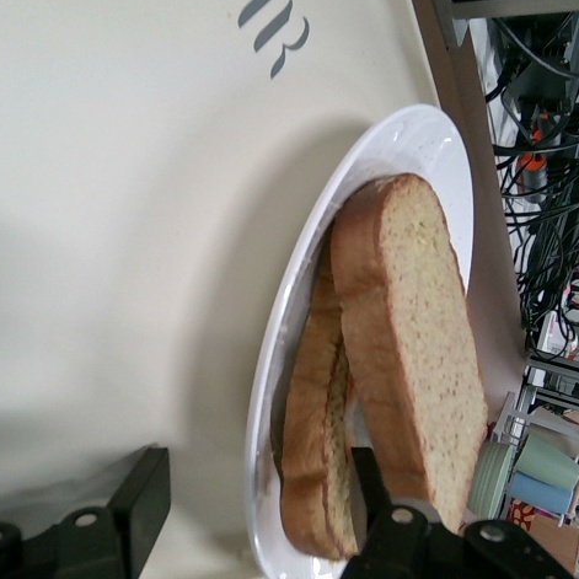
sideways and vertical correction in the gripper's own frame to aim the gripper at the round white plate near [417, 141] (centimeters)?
6.7cm to the right, then 12.3cm up.

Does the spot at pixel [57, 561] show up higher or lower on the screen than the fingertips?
Lower.

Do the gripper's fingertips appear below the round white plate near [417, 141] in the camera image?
Yes.

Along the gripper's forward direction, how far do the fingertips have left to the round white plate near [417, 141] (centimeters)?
5.6cm.

